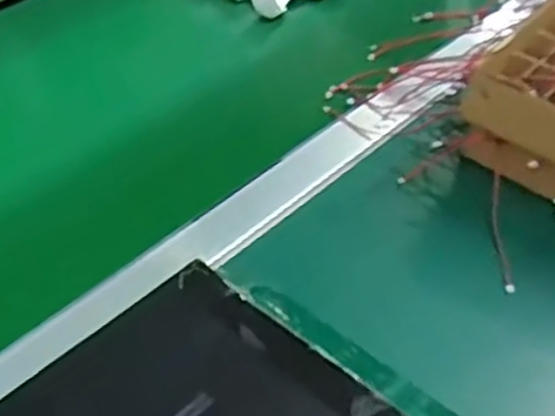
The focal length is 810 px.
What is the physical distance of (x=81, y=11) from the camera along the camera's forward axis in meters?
1.06

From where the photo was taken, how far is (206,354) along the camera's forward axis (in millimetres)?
519

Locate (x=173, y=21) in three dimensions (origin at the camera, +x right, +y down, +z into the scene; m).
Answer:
(-0.136, -0.242, 1.053)

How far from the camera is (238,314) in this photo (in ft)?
1.83

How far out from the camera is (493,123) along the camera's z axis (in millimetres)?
650

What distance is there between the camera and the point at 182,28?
3.449 feet

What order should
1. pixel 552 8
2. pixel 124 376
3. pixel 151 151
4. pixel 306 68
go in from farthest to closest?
pixel 151 151 > pixel 306 68 > pixel 552 8 > pixel 124 376

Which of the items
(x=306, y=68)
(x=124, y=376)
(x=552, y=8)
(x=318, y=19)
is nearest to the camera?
(x=124, y=376)

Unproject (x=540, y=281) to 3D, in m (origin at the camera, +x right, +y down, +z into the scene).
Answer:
(0.182, 0.052, 0.603)

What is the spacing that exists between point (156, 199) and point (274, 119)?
21.1 cm

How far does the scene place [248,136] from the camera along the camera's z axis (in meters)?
1.08

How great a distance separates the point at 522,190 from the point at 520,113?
0.07m

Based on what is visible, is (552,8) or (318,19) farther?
(318,19)

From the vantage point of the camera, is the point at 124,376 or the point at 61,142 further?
the point at 61,142

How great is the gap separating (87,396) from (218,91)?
648 millimetres

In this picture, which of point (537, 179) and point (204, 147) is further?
point (204, 147)

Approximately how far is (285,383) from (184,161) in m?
0.64

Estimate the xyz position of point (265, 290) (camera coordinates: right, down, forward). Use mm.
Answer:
(-10, 59, 577)

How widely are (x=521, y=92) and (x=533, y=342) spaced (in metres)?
0.18

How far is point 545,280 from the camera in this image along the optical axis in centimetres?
60.6

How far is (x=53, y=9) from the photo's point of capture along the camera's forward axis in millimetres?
1063

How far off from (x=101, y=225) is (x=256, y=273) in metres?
0.61

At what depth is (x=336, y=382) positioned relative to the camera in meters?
0.53
